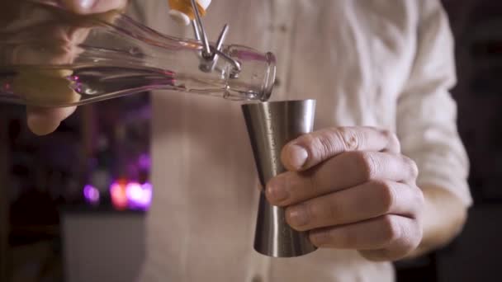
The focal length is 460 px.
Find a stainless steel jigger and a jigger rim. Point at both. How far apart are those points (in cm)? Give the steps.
Stainless steel jigger: pixel (270, 166), depth ≈ 30.1 cm
Jigger rim: pixel (277, 102), depth ≈ 28.1 cm
Gap across the image ≈ 4.0 cm
Depth gap = 30.1 − 28.1 = 2.0 cm
Total distance = √(gap across the image² + depth gap²) = √(4.0² + 2.0²) = 4.5 cm
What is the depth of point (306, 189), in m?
0.297
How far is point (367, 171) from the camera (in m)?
0.307
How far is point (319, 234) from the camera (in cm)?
30.7
